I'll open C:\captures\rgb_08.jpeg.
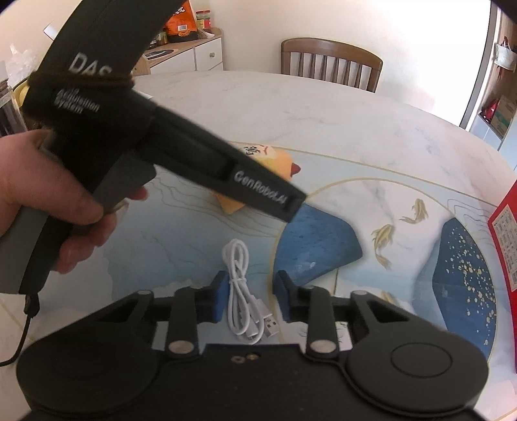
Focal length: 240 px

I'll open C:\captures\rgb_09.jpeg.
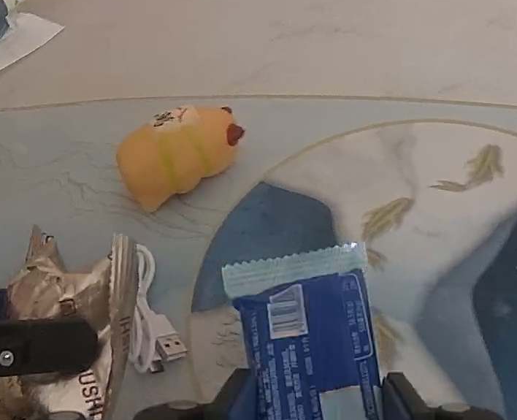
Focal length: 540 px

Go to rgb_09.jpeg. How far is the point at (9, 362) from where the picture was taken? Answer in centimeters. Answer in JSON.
{"result_cm": 15.4}
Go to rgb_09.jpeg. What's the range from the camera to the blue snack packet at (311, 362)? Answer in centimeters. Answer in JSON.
{"result_cm": 14.5}
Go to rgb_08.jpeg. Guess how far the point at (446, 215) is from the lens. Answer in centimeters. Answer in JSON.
{"result_cm": 21.6}
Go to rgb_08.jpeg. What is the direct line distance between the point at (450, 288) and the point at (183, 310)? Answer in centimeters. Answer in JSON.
{"result_cm": 22.4}
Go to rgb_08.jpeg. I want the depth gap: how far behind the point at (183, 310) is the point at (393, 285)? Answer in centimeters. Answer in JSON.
{"result_cm": 9.0}
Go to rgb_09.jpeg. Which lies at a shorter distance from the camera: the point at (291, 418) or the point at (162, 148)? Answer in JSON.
{"result": "point at (291, 418)"}
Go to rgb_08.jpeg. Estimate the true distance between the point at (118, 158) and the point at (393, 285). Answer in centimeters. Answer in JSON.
{"result_cm": 20.9}
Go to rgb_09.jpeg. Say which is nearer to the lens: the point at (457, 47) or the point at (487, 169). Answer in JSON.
{"result": "point at (487, 169)"}
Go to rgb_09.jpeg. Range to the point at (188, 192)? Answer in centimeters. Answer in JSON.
{"result_cm": 34.3}
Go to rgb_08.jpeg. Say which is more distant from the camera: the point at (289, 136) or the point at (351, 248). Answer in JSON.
{"result": "point at (289, 136)"}
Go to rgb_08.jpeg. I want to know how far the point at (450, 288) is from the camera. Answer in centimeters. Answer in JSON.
{"result_cm": 16.0}
